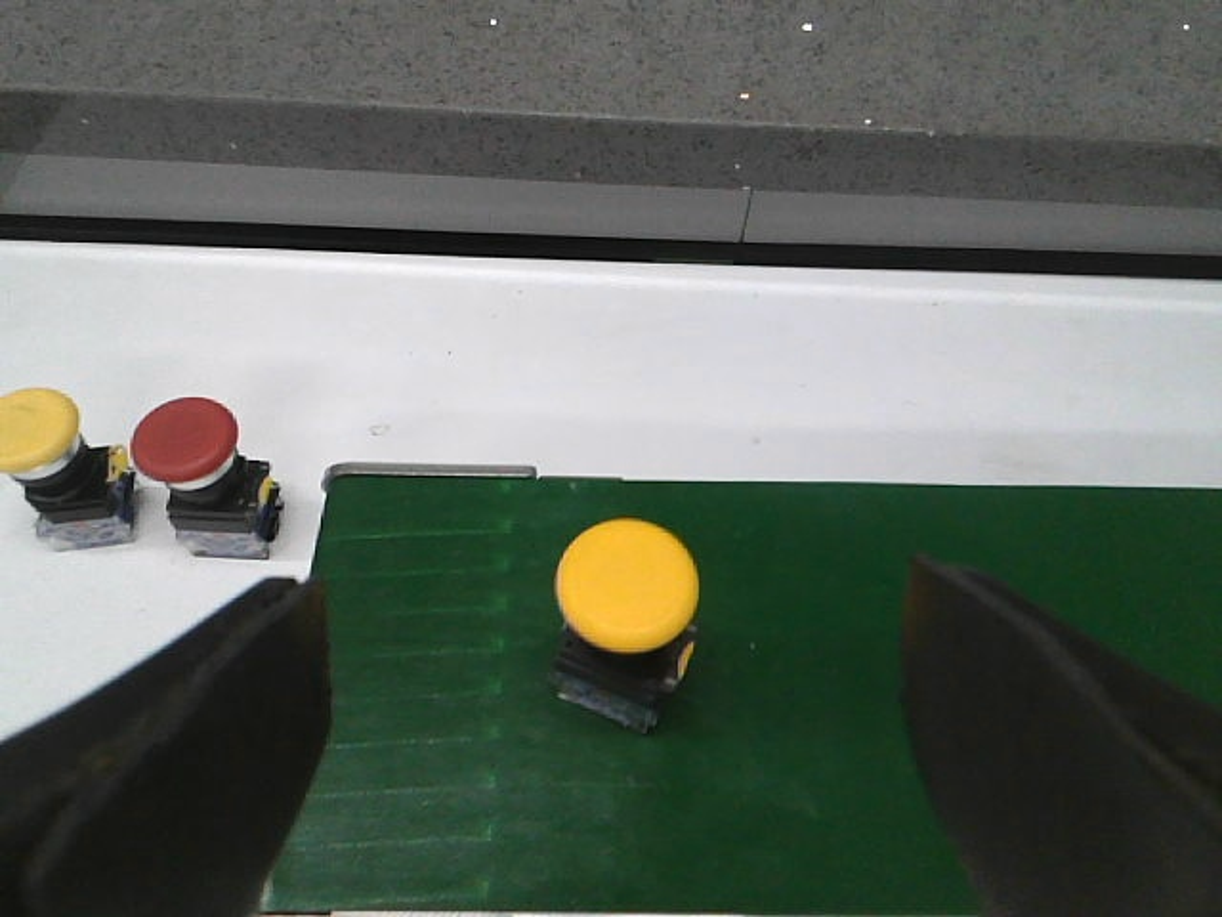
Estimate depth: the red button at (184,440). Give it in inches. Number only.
13.9
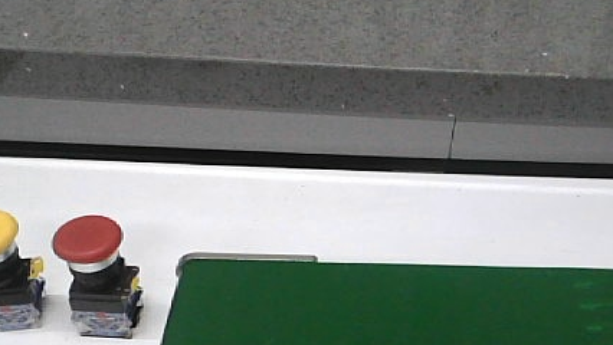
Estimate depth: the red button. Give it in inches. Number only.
16.0
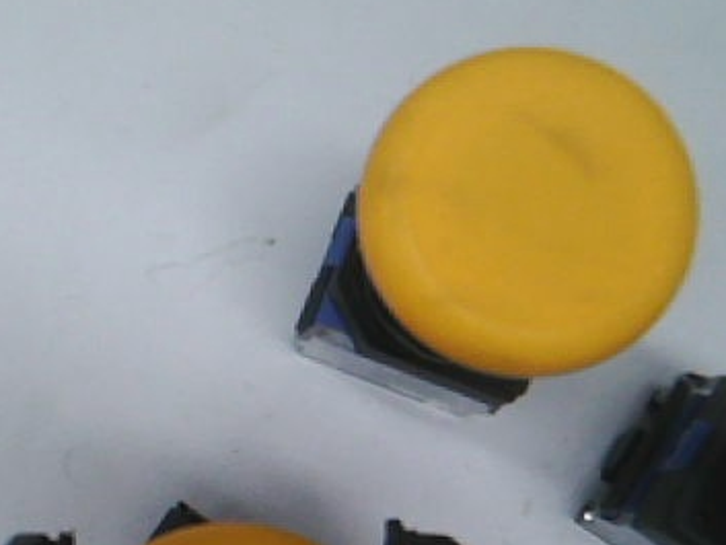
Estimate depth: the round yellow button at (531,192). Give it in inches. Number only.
4.5
